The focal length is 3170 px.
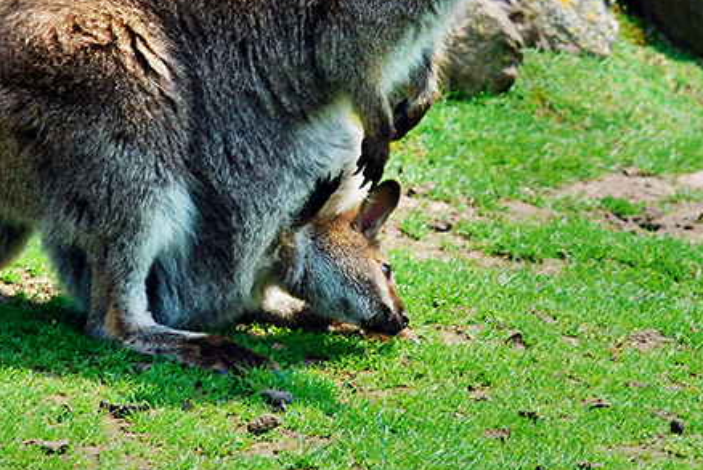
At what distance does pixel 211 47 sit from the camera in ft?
39.7

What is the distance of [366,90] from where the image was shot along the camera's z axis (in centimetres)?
1240

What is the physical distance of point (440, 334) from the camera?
13.0 metres

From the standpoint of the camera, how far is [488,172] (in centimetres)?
1723

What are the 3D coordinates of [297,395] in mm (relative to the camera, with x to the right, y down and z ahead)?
(-192, 573, 11368)

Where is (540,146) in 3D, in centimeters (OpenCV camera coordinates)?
(107, -50, 1796)

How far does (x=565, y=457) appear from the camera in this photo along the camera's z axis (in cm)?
1088

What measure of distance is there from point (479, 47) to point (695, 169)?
1497 millimetres

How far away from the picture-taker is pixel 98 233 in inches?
458

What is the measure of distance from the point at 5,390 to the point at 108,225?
98 cm

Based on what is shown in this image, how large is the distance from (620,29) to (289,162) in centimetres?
890

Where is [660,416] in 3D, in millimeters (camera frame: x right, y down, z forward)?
(1141, 669, 11771)

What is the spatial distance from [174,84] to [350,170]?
1.60 meters

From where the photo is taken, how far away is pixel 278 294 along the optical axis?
43.7ft

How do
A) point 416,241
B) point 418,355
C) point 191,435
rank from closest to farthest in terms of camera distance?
1. point 191,435
2. point 418,355
3. point 416,241

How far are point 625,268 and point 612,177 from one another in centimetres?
275

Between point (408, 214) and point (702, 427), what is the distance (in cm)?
449

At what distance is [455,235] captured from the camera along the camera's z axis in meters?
15.6

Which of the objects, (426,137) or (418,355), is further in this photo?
(426,137)

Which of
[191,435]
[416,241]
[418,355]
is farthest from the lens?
[416,241]

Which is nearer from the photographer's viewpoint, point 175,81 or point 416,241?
point 175,81

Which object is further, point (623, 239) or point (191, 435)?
point (623, 239)

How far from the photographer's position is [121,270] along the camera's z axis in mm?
11704
